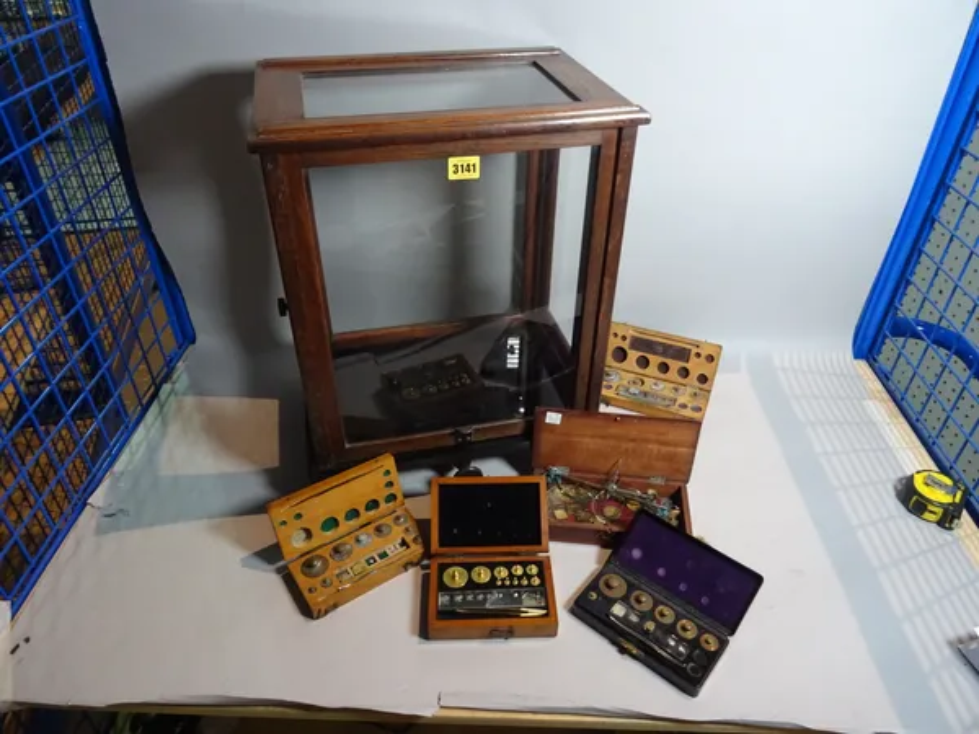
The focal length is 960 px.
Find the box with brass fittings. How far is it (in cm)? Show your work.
Location: (668, 601)
Endpoints: (604, 565), (731, 636)
Size in pixels = sqrt((731 - 604)^2 + (636 - 565)^2) = 145 px
Physical size ≈ 14.1 cm
Distance = focal length * physical size / size in pixels = 960 * 14.1 / 145 = 93.4 cm
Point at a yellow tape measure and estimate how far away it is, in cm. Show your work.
Location: (934, 498)
Endpoints: (903, 483), (961, 512)
Size in pixels = sqrt((961 - 903)^2 + (512 - 483)^2) = 65 px
Physical size ≈ 7.1 cm
Distance = focal length * physical size / size in pixels = 960 * 7.1 / 65 = 104.9 cm
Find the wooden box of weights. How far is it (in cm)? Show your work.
Location: (346, 534)
Endpoints: (292, 579), (400, 486)
Size in pixels = sqrt((400 - 292)^2 + (579 - 486)^2) = 143 px
Physical size ≈ 14.0 cm
Distance = focal length * physical size / size in pixels = 960 * 14.0 / 143 = 94.0 cm
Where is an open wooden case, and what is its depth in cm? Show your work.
Location: (612, 459)
Endpoints: (536, 472), (692, 468)
Size in pixels = sqrt((692 - 536)^2 + (472 - 468)^2) = 156 px
Physical size ≈ 16.6 cm
Distance = focal length * physical size / size in pixels = 960 * 16.6 / 156 = 102.2 cm
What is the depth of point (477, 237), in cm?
109.3
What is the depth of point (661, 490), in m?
1.033
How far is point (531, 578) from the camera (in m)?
0.925
